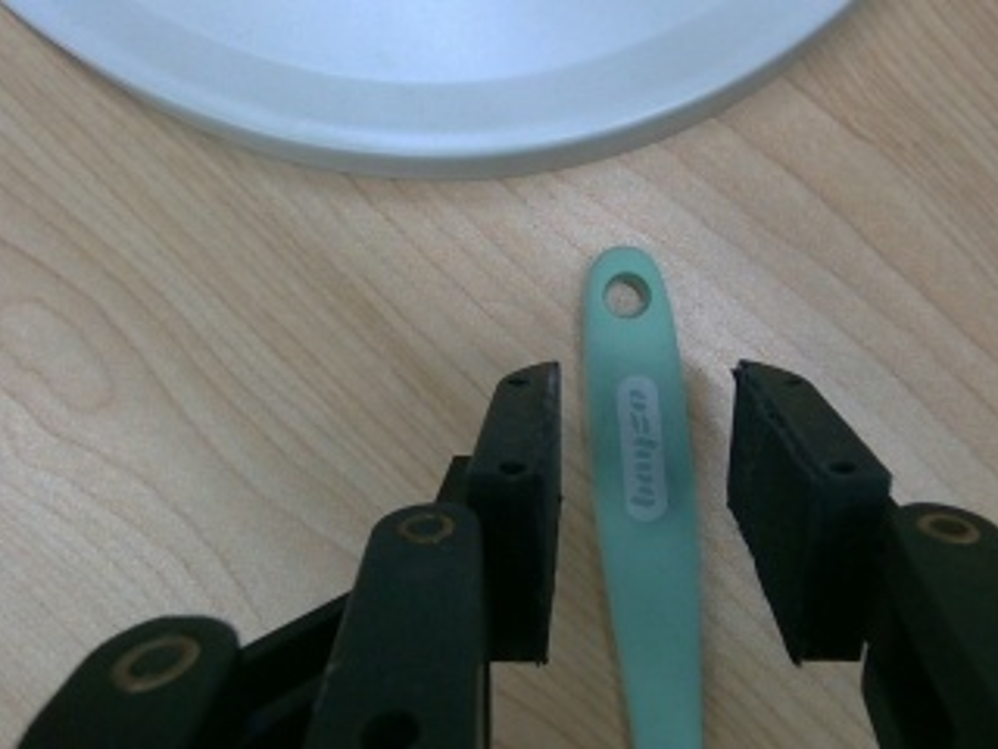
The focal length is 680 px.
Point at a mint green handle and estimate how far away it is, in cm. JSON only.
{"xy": [631, 354], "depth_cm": 11.9}
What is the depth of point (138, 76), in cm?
10.8
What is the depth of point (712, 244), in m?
0.123
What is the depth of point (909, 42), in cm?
12.3
